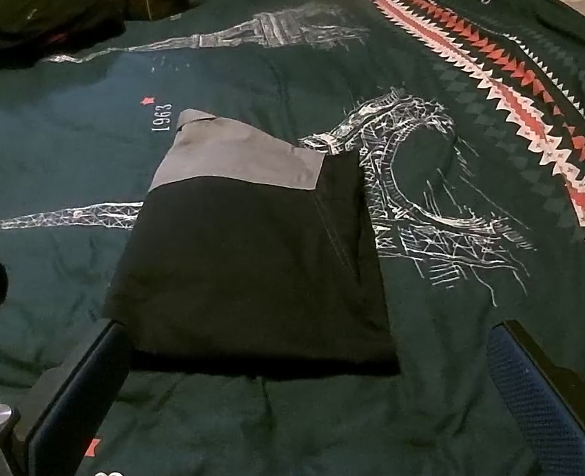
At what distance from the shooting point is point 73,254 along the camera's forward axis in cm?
45.5

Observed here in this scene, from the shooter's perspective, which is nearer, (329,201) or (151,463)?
(151,463)

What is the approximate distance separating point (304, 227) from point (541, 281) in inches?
9.98

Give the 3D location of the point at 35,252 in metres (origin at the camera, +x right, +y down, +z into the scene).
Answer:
(-0.317, 0.024, 0.455)

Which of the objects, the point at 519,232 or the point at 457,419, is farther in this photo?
the point at 519,232

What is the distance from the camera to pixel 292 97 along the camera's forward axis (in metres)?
0.661

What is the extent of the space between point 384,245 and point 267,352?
0.594ft

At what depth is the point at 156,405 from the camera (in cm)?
33.8

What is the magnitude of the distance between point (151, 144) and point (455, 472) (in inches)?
22.48

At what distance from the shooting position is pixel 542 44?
24.61 inches

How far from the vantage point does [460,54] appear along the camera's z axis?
0.697 metres

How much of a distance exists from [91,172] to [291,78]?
37.5cm

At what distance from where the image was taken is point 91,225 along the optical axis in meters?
0.487

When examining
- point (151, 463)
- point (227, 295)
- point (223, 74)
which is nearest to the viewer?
point (151, 463)

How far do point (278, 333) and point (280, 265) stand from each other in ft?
0.235

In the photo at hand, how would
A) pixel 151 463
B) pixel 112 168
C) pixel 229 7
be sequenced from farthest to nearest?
pixel 229 7 → pixel 112 168 → pixel 151 463

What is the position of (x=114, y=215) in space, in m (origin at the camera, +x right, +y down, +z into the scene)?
(-0.223, -0.025, 0.500)

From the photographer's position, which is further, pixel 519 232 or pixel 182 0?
pixel 182 0

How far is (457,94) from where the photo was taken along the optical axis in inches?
24.10

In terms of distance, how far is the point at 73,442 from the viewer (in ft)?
0.256

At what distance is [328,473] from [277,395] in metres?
0.080

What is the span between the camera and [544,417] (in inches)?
2.89

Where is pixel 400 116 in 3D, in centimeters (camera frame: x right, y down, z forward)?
(15.7, -17.6, 58.6)
